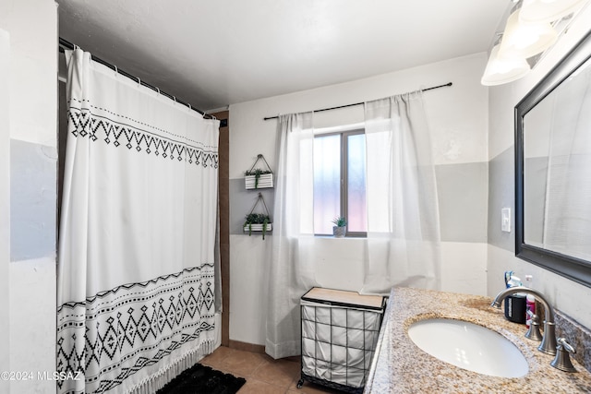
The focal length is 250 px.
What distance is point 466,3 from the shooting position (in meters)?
1.27

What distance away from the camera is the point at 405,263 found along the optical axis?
1.78 m

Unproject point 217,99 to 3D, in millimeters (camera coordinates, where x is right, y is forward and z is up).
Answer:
(-738, 2352, 926)

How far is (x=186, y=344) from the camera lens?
6.52 feet

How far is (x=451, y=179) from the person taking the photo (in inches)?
68.2

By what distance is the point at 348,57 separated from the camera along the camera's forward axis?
1.72 m

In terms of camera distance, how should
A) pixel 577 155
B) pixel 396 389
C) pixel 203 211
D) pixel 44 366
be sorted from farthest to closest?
pixel 203 211, pixel 44 366, pixel 577 155, pixel 396 389

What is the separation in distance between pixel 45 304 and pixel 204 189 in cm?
128

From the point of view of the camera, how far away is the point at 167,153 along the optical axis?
6.14 feet

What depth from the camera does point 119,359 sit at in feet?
4.91

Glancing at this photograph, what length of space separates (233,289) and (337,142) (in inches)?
66.8

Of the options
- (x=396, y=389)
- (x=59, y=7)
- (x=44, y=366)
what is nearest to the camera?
(x=396, y=389)

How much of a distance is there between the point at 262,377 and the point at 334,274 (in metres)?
0.98

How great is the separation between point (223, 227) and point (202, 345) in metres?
1.04

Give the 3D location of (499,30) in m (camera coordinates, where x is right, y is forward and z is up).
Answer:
(1.16, 1.41, 0.94)

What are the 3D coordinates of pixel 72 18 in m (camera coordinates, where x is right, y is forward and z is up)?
(-1.21, 1.34, 0.96)

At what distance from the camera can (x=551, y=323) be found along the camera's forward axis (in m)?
0.80

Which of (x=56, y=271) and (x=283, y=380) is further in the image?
(x=283, y=380)

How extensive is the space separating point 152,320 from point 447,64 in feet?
8.90

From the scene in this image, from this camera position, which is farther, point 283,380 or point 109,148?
point 283,380

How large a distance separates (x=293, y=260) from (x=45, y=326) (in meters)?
1.50

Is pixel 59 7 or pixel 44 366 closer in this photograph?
pixel 44 366

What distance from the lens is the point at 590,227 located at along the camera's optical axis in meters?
0.73
